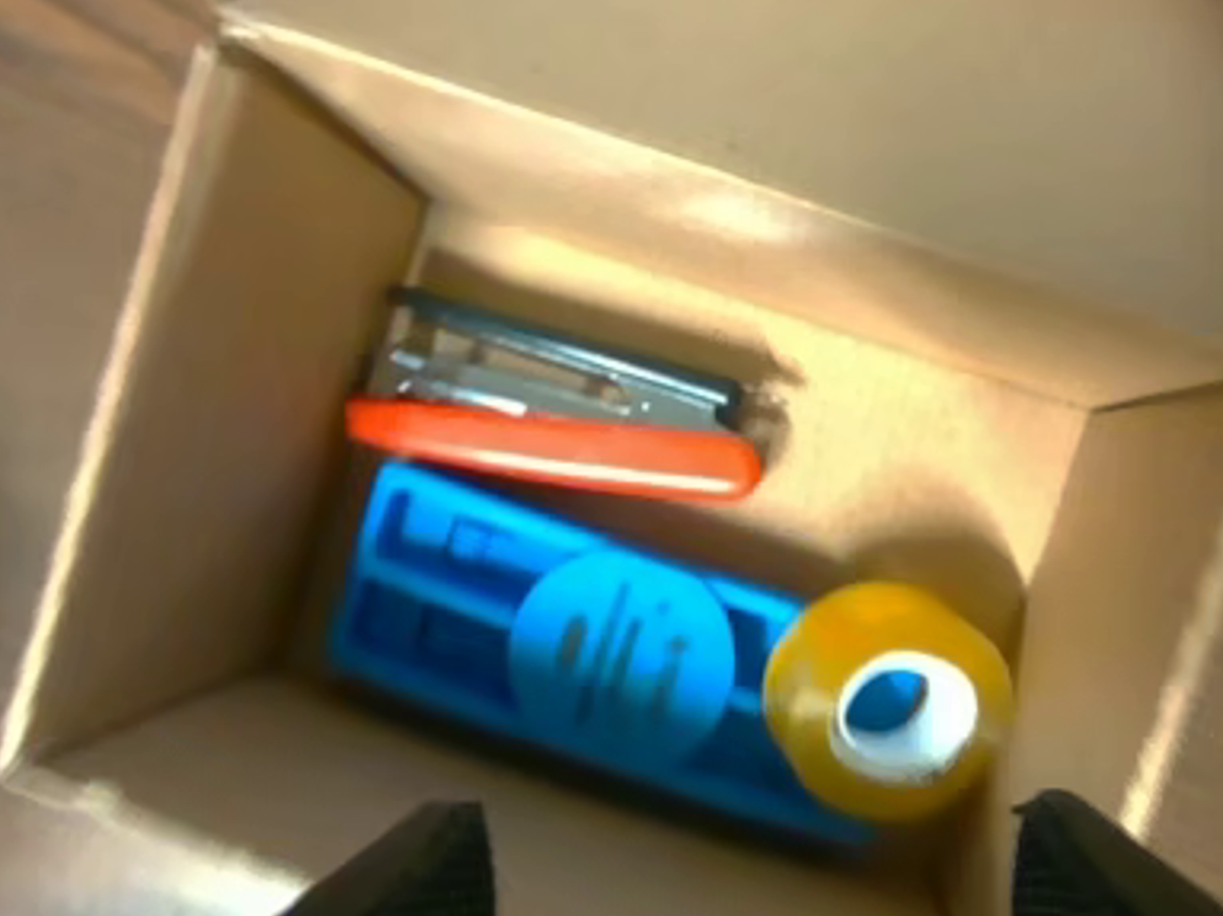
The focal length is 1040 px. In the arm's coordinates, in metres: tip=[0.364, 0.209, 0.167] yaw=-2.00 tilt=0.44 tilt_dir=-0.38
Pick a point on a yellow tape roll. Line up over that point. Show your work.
Yellow tape roll: at (876, 633)
Going straight down, the gripper lands at: (764, 638)
Offset right in the image: about 0.026 m
Offset up in the image: about 0.003 m
Image right, in the arm's axes = (cos(yaw), sin(yaw)) = (cos(-2.00), sin(-2.00)) = (-0.416, -0.909)
Image up, in the arm's axes = (-sin(yaw), cos(yaw)) = (0.909, -0.416)
Move = offset right * image right + offset up * image up = 0.026 * (-0.416, -0.909) + 0.003 * (0.909, -0.416) = (-0.008, -0.025) m
Target = tip + move = (0.364, 0.209) + (-0.008, -0.025) = (0.356, 0.184) m
Distance to move = sqrt((-0.008)^2 + (-0.025)^2) = 0.026 m
Lined up to begin with (within 0.02 m)? 0.026 >= 0.02, so no
